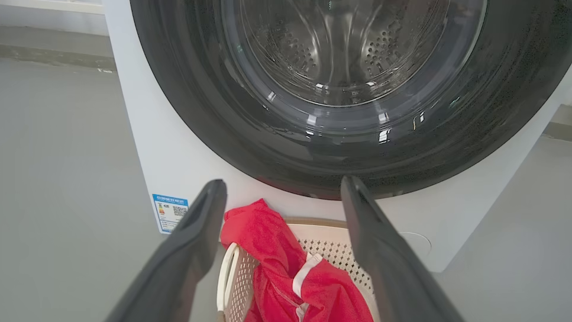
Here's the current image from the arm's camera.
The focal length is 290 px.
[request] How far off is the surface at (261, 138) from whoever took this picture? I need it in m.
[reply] ~0.399m
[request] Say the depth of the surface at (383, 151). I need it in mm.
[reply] ~387mm
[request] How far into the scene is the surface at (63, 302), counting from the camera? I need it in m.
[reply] ~0.504m
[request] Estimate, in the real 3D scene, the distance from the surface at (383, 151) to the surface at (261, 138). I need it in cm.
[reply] ~16.5cm
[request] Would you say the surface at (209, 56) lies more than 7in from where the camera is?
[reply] Yes
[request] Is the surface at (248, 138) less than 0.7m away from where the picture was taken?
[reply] Yes
